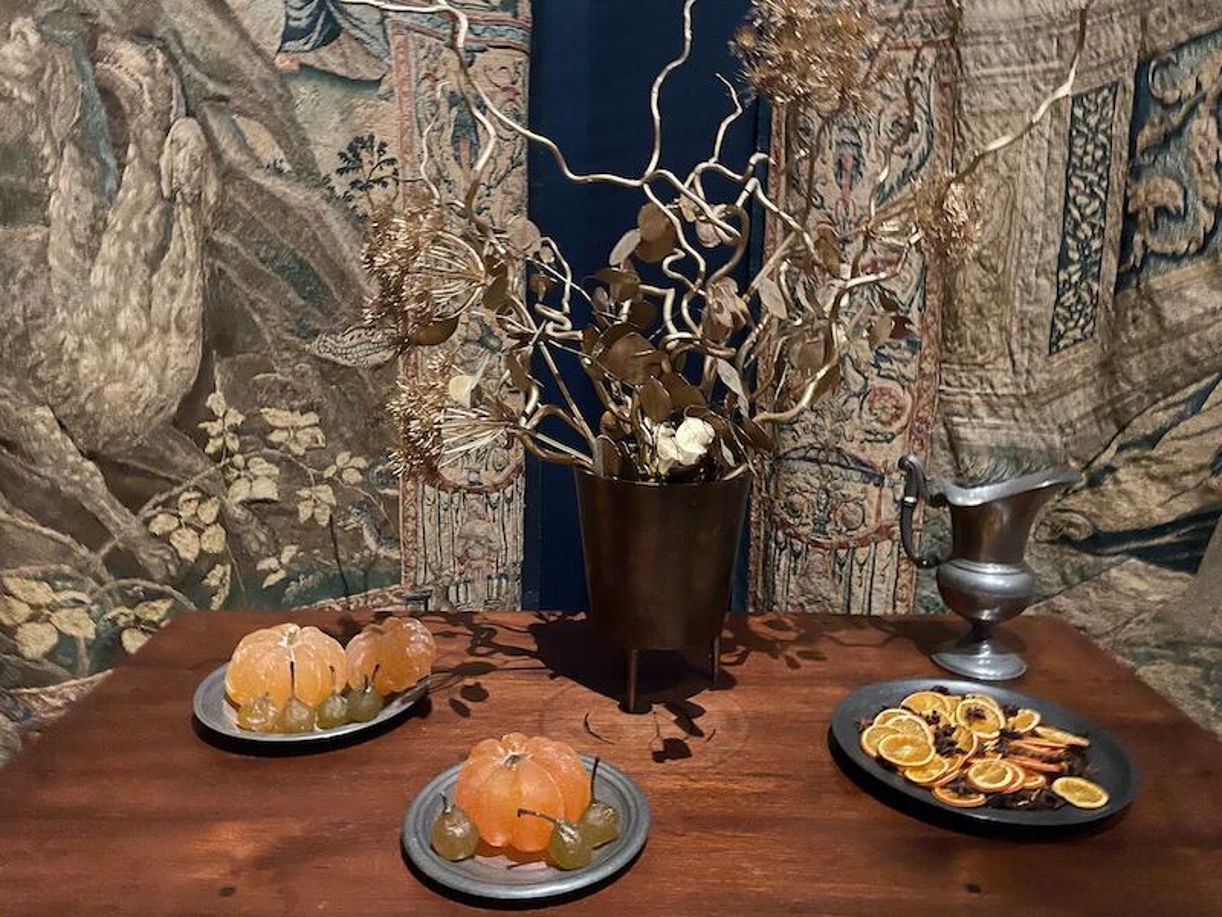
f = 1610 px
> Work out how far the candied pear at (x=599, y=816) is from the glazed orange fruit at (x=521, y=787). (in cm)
Close to 6.1 centimetres.
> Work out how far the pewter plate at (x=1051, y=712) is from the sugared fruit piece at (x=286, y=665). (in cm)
Close to 63.2 centimetres.
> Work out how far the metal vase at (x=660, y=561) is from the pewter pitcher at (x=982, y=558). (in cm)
Close to 32.4 centimetres.
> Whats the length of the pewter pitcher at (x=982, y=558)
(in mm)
Around 173 millimetres long.
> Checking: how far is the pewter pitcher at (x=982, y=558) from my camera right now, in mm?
Close to 1439 millimetres.
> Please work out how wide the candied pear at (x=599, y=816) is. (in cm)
That'd be about 3.0 centimetres.
